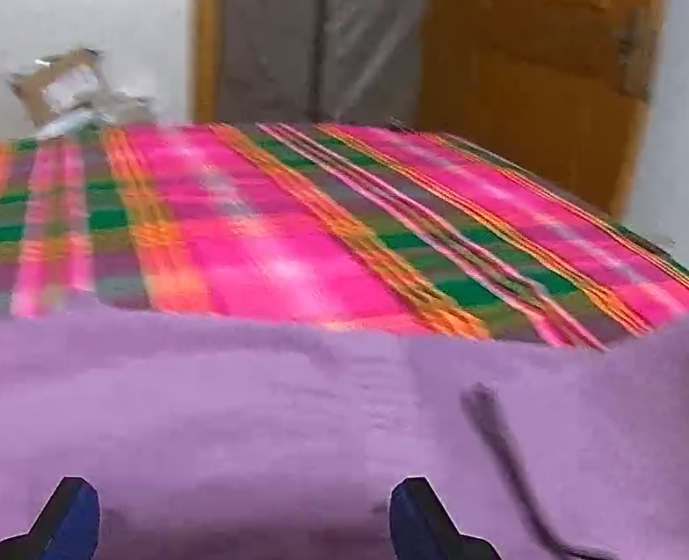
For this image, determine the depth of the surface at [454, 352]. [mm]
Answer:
224
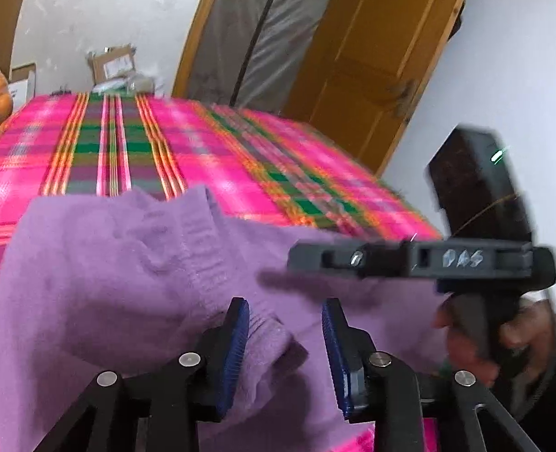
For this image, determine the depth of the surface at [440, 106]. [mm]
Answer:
949
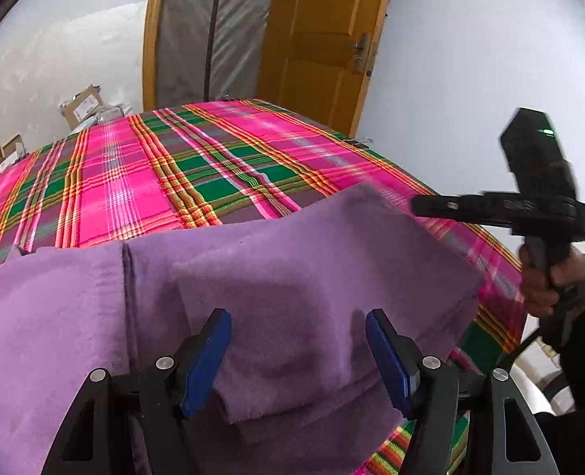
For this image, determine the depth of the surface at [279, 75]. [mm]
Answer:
1321
